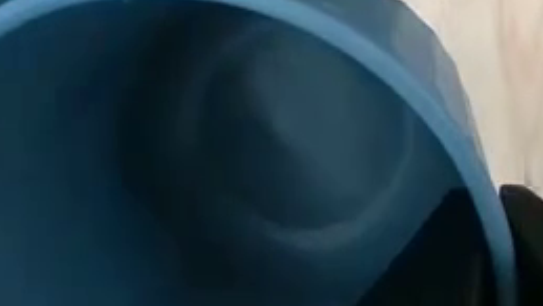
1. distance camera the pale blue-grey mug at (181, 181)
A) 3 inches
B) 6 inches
B) 6 inches
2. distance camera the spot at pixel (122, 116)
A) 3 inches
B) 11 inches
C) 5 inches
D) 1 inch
C) 5 inches
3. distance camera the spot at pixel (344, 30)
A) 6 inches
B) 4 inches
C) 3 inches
C) 3 inches
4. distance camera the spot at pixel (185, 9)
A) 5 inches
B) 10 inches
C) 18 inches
A) 5 inches
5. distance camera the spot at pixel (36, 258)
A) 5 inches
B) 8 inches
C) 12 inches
A) 5 inches
